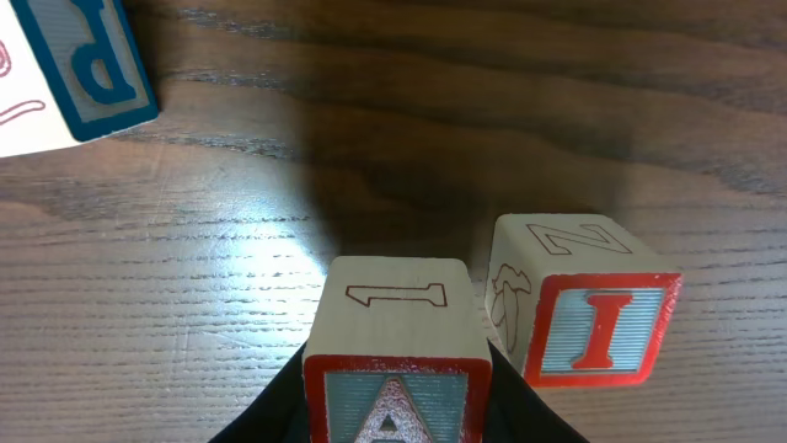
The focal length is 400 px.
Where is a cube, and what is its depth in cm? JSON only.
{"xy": [581, 299], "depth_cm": 8.0}
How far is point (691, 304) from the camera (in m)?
0.120
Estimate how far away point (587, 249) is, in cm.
8.7
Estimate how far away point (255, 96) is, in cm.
9.0
